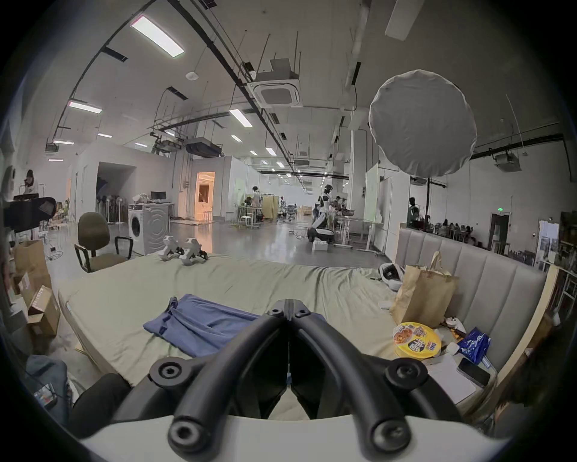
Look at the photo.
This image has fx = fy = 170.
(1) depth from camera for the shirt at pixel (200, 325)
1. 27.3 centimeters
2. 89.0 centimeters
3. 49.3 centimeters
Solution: 3. 49.3 centimeters
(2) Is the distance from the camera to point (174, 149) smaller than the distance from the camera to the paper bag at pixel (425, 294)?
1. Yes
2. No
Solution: 2. No
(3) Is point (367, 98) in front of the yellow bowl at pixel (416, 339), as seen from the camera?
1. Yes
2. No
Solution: 2. No
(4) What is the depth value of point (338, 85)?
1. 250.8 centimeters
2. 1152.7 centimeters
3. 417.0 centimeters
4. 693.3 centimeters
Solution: 3. 417.0 centimeters
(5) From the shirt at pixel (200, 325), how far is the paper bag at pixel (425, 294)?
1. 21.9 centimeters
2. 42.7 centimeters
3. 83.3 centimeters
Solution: 3. 83.3 centimeters
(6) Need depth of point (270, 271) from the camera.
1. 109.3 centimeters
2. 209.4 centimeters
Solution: 1. 109.3 centimeters
